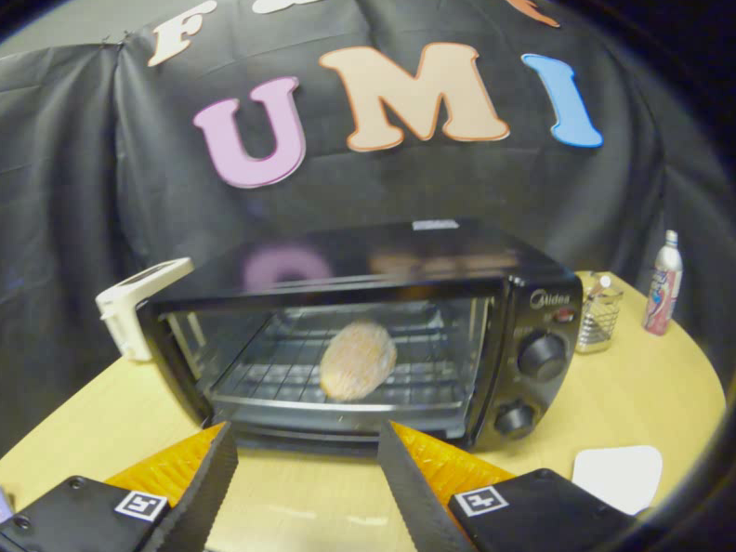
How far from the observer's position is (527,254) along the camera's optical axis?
20.3cm

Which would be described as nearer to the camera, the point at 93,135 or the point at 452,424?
the point at 452,424

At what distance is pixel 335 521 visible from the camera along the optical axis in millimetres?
168

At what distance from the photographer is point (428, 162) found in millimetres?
592

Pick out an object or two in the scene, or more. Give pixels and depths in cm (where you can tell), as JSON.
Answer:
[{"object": "round wooden table", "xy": [640, 379]}, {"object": "toaster oven", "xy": [363, 334], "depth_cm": 24.5}]

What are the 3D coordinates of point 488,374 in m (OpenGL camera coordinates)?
(0.085, -0.073, -0.188)

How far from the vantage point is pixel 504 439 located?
0.196m

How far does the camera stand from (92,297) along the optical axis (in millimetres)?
602

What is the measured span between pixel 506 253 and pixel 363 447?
21.5 cm

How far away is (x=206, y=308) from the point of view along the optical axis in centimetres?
18.8

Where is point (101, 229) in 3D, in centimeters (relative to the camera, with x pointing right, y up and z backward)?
(-75.0, 18.9, -62.3)

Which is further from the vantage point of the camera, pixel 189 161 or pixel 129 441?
pixel 189 161

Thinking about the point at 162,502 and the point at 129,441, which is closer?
the point at 162,502

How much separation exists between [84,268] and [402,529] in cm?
96.8

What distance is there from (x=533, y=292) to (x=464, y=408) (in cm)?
13.7

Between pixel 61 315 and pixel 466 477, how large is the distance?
0.952 metres

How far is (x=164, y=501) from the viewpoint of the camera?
0.152ft

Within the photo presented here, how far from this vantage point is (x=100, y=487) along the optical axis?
40 millimetres
